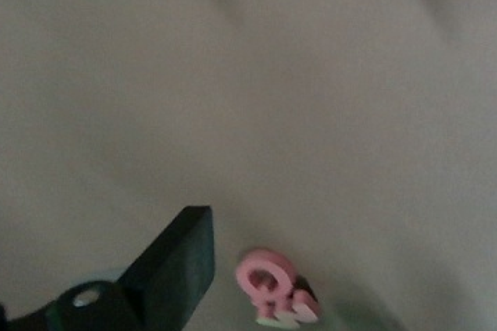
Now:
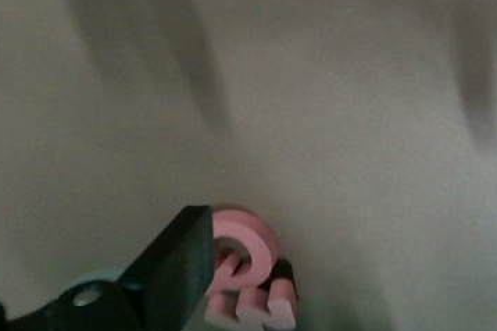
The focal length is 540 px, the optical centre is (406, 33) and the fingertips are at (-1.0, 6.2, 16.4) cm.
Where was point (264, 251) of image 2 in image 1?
[283, 275]
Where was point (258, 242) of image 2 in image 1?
[278, 269]
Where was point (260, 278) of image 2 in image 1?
[285, 292]
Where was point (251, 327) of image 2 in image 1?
[288, 323]
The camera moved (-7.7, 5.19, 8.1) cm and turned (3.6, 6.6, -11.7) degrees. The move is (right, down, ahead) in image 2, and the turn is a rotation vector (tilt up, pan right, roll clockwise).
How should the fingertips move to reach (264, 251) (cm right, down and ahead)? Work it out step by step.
In image 1: (283, 275)
Lens distortion: small
With the camera's turn undone = (283, 275) rotated by (-3.6, -6.6, 11.7) degrees = (157, 288)
Disparity in x = 157 - 264 = -107 px
Pixels from centre = 157 - 406 = -249 px
Depth = (focal length * move right - pixels from centre * move ahead) / disparity = (540 * (-7.7) - (-249) * 8.1) / (-107) = (-4158 - (-2016.9)) / (-107) = -2141.1 / (-107) = 20.0 cm
Right of the camera = (x - centre x) * depth / focal length = (264 - 406) * 20.0 / 540 = -5.3 cm
Down from the camera = (y - centre y) * depth / focal length = (251 - 33) * 20.0 / 540 = 8.1 cm
From the fingertips = (right, down, depth) - fingertips = (-5.3, 8.1, 20.0) - (-1.0, 6.2, 16.4) = (-4.3, 1.9, 3.6) cm
Between the fingers? no
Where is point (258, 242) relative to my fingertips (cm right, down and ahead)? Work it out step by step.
In image 1: (278, 269)
Lens distortion: small
With the camera's turn undone = (278, 269) rotated by (-3.6, -6.6, 11.7) degrees = (153, 281)
Disparity in x = 153 - 258 = -105 px
Pixels from centre = 153 - 406 = -253 px
Depth = (focal length * move right - pixels from centre * move ahead) / disparity = (540 * (-7.7) - (-253) * 8.1) / (-105) = (-4158 - (-2049.3)) / (-105) = -2108.7 / (-105) = 20.1 cm
Right of the camera = (x - centre x) * depth / focal length = (258 - 406) * 20.1 / 540 = -5.5 cm
Down from the camera = (y - centre y) * depth / focal length = (242 - 33) * 20.1 / 540 = 7.8 cm
From the fingertips = (right, down, depth) - fingertips = (-5.5, 7.8, 20.1) - (-1.0, 6.2, 16.4) = (-4.5, 1.6, 3.7) cm
Between the fingers? no
